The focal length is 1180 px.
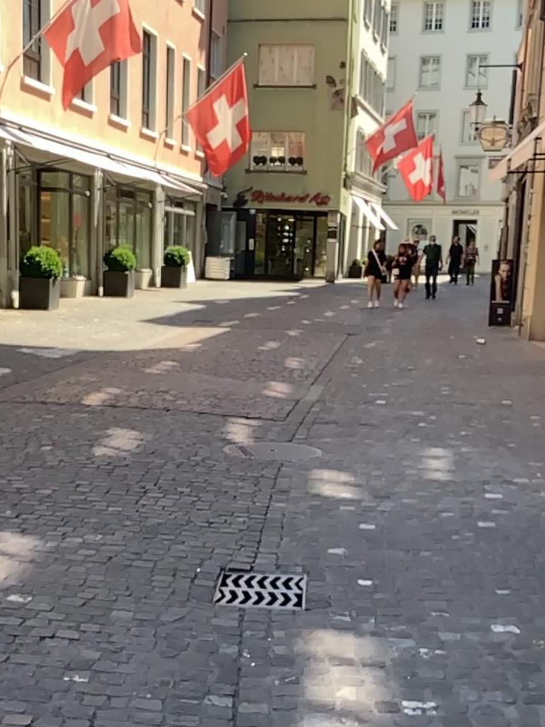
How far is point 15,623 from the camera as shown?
13.9 ft

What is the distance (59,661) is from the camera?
389 cm

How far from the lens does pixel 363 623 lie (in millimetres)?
4480

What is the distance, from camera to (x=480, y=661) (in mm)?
4050
